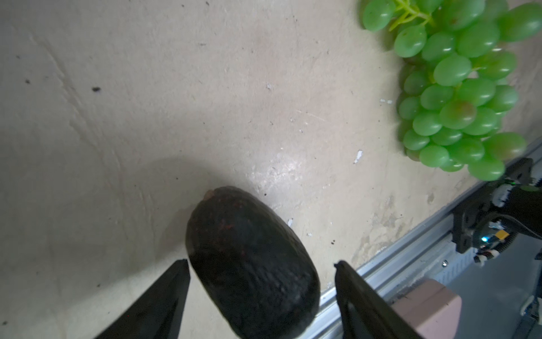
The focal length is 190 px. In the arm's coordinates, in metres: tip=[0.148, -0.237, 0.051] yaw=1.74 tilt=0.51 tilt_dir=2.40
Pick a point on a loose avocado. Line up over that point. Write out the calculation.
Loose avocado: at (252, 264)
Spot straight below the gripper: (263, 272)
Error right in the picture ~ -0.009 m
Error up in the picture ~ 0.013 m
Picture right, in the arm's axes = (cos(yaw), sin(yaw)) = (cos(1.74), sin(1.74)) = (-0.168, 0.986)
Picture up, in the arm's axes = (-sin(yaw), cos(yaw)) = (-0.986, -0.168)
Move = error right * picture right + error up * picture up = -0.009 * (-0.168, 0.986) + 0.013 * (-0.986, -0.168) = (-0.011, -0.011) m
New position = tip + move = (0.148, -0.237) + (-0.011, -0.011) = (0.137, -0.248) m
Length of the move = sqrt((-0.011)**2 + (-0.011)**2) = 0.016 m
Lined up before moving (within 0.02 m)? 0.016 < 0.02, so yes
